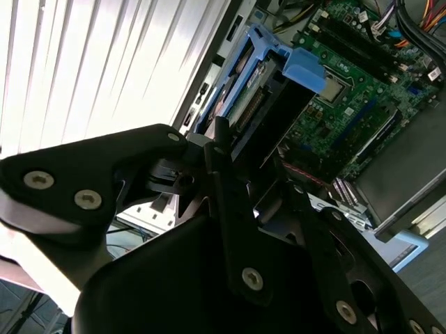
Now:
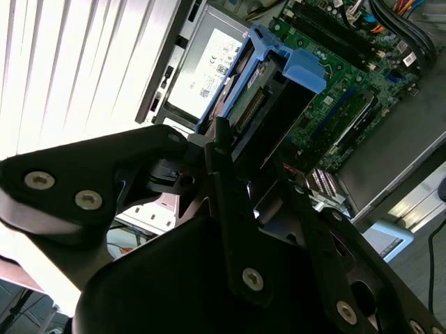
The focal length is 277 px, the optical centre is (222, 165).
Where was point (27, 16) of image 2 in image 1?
[54, 29]
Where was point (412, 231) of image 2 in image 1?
[426, 237]
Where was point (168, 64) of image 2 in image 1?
[204, 81]
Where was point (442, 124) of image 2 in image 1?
out of view
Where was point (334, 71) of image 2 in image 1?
[356, 83]
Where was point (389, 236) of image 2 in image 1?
[404, 242]
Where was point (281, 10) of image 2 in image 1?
[305, 24]
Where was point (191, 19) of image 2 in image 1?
[229, 39]
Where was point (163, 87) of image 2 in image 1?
[197, 103]
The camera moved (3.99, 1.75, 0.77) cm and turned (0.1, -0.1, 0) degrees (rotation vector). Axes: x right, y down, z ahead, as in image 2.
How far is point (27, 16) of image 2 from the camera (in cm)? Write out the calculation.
Match in image 1: (54, 29)
Lens distortion: small
With the camera's turn undone = (54, 29) rotated by (-0.1, 0.1, 0) degrees = (55, 30)
Disparity in x = 55 - 27 = 28 px
Pixels from centre = 55 - 222 = -167 px
Depth = (focal length * move right - pixels from centre * move ahead) / disparity = (277 * 3.99 - (-167) * 0.77) / 28 = (1105.23 - (-128.59)) / 28 = 1233.82 / 28 = 44.1 cm
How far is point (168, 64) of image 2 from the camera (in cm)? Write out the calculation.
Match in image 1: (204, 81)
Lens distortion: small
With the camera's turn undone = (204, 81) rotated by (-0.1, 0.1, 0) degrees = (204, 82)
Disparity in x = 204 - 168 = 36 px
Pixels from centre = 204 - 222 = -18 px
Depth = (focal length * move right - pixels from centre * move ahead) / disparity = (277 * 3.99 - (-18) * 0.77) / 36 = (1105.23 - (-13.86)) / 36 = 1119.09 / 36 = 31.1 cm
